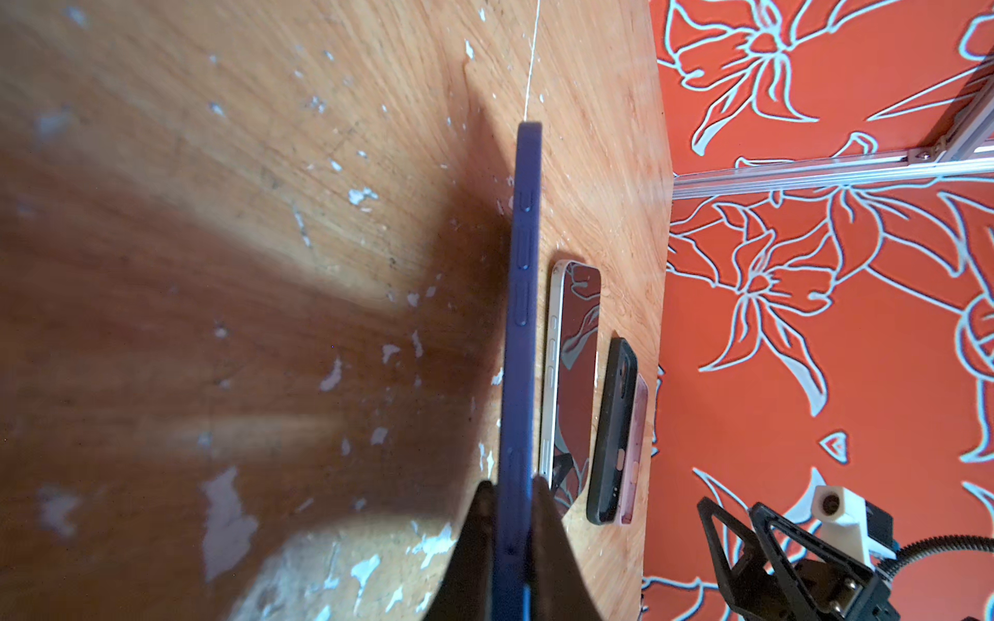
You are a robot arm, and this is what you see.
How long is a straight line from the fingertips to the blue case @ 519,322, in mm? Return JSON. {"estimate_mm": 46}
